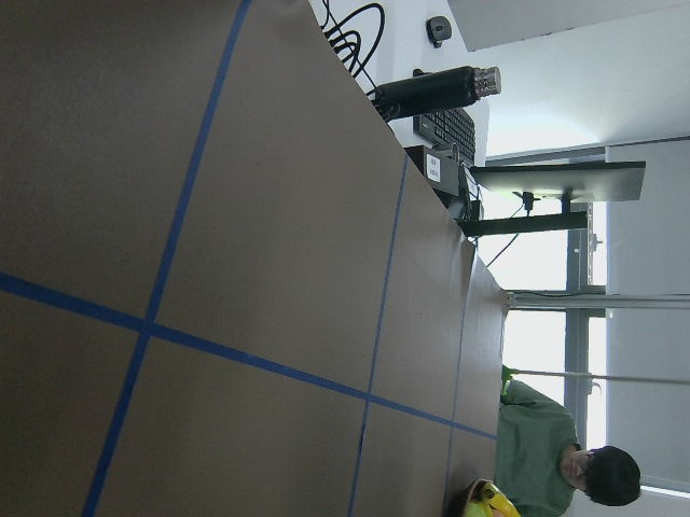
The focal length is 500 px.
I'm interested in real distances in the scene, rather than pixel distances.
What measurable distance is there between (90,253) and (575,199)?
1.106 meters

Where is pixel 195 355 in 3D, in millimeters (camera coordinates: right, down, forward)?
(-129, 82, 433)

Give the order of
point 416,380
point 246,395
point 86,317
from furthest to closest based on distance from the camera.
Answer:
point 416,380 > point 246,395 > point 86,317

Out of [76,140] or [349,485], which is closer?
[76,140]

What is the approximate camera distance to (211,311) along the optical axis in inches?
17.66

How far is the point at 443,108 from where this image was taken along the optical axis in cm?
92.4

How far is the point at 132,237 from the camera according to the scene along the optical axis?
0.374 meters

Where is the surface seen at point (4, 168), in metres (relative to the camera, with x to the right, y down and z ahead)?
(-0.202, -0.055, 0.296)

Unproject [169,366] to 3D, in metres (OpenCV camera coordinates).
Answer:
(-0.143, 0.087, 0.408)

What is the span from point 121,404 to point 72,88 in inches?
8.82

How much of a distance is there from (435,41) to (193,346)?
107.2 centimetres

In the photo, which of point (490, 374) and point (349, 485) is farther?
point (490, 374)

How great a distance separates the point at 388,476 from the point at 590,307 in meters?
0.853

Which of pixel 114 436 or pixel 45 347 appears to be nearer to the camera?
pixel 45 347

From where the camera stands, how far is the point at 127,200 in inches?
14.60

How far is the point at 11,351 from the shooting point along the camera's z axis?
0.987 feet

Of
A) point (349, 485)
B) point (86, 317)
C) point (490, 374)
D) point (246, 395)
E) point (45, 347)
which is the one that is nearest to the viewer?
point (45, 347)

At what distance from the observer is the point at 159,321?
1.304 ft

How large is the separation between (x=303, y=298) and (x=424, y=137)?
706 mm

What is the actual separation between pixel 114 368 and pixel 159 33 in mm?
259

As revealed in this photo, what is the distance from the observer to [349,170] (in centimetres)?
66.5

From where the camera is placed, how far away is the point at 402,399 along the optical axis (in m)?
0.841

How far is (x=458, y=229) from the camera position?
3.634 ft
